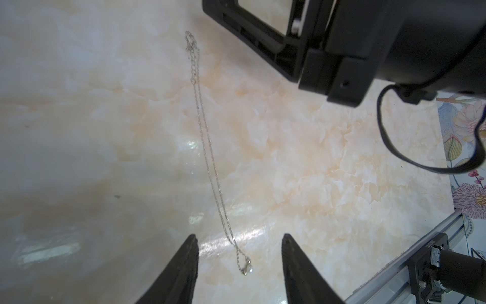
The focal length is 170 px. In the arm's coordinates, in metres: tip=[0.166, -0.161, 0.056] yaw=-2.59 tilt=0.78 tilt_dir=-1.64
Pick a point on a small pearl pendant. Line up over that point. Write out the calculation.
Small pearl pendant: pixel (248, 268)
Spot straight below the gripper: (211, 223)
Gap right in the image: about 0.034 m
Gap up in the image: about -0.040 m
Image right, in the arm's axes = (cos(yaw), sin(yaw)) = (cos(-2.59), sin(-2.59)) = (-0.852, -0.524)
Image up, in the arm's axes = (-sin(yaw), cos(yaw)) = (0.524, -0.852)
Move = gap right * image right + gap up * image up = 0.034 * (-0.852, -0.524) + (-0.040) * (0.524, -0.852) = (-0.050, 0.016) m
Goal = tip + move = (0.166, -0.161) + (-0.050, 0.016) = (0.116, -0.145) m
Distance to move = sqrt((-0.050)^2 + 0.016^2) = 0.052 m
Already lined up (within 0.02 m)? 0.052 >= 0.02, so no
